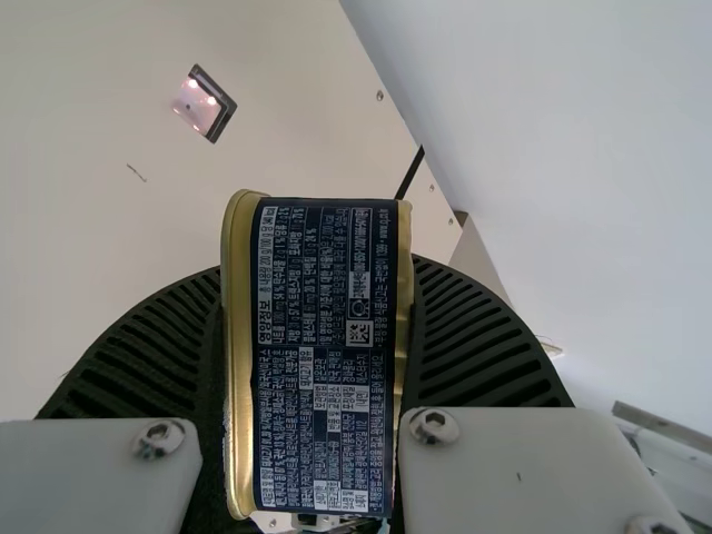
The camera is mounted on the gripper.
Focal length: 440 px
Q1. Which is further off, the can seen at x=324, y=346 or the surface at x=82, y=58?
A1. the surface at x=82, y=58

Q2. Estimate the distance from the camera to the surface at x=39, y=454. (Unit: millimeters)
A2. about 62 mm

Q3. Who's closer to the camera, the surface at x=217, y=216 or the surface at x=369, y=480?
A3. the surface at x=369, y=480

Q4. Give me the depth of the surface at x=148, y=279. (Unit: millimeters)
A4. about 435 mm

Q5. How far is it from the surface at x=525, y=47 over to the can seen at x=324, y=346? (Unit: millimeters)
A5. about 556 mm

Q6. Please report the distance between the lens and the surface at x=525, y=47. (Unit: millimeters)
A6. about 533 mm

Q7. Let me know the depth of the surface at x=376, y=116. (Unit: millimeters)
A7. about 655 mm

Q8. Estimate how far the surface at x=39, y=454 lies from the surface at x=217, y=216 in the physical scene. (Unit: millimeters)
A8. about 437 mm

